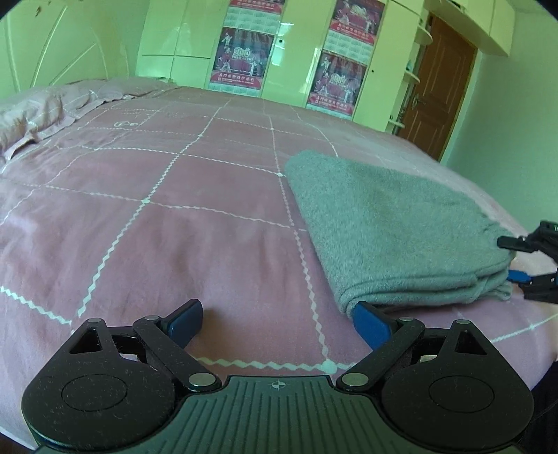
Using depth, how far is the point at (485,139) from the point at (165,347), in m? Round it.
Roughly 3.28 meters.
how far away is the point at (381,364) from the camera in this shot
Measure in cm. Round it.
Roughly 7 centimeters.
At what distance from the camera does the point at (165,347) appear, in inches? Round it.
Roughly 3 inches.
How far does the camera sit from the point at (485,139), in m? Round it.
Roughly 2.06 meters.
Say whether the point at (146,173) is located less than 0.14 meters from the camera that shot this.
Nope.
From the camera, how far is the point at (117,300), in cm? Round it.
Roughly 12 centimeters.
